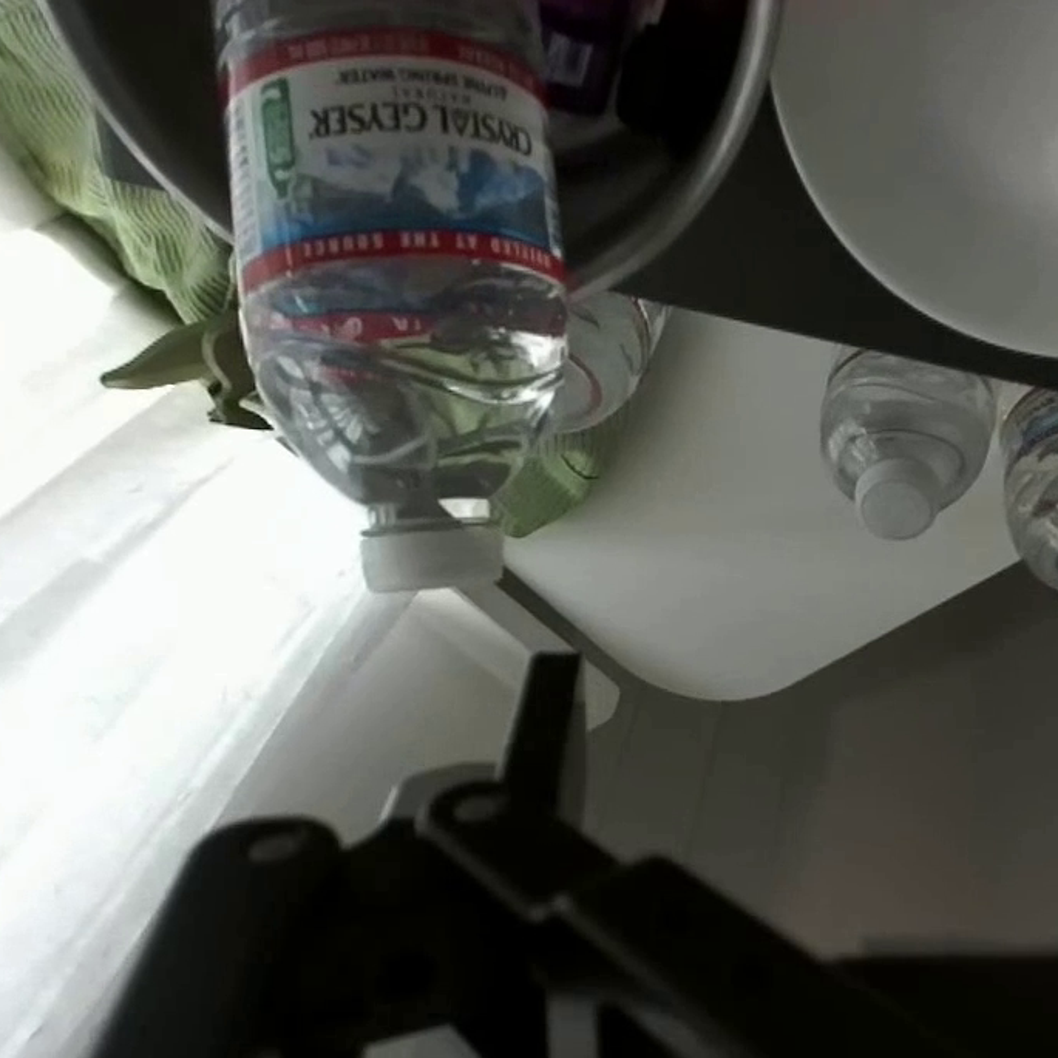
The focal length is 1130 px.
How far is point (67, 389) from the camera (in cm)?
52.8
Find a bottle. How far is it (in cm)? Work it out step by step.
Pixel: (386, 121)
Opposite edges: (241, 300), (563, 276)
Size in pixels = sqrt((563 - 241)^2 + (300 - 276)^2) = 323 px
Real size: about 6.0 cm
Depth = focal length * real size / size in pixels = 1130 * 6.0 / 323 = 21.0 cm
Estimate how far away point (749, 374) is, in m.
0.560
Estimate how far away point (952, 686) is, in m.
1.112
